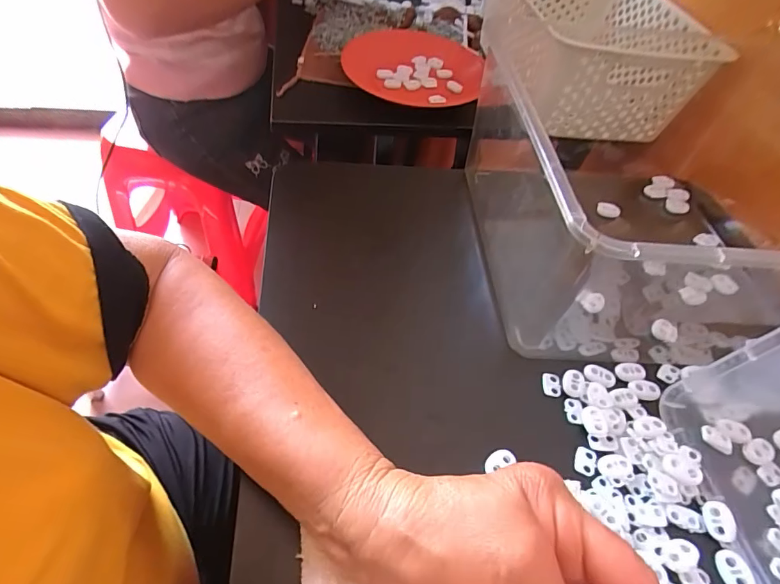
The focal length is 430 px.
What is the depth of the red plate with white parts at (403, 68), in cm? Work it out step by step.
Edges: (340, 58), (481, 81)
Real size ≈ 19.7 cm
Size in pixels = sqrt((481 - 340)^2 + (81 - 58)^2) = 143 px
Depth = focal length * real size / size in pixels = 430 * 19.7 / 143 = 59.2 cm
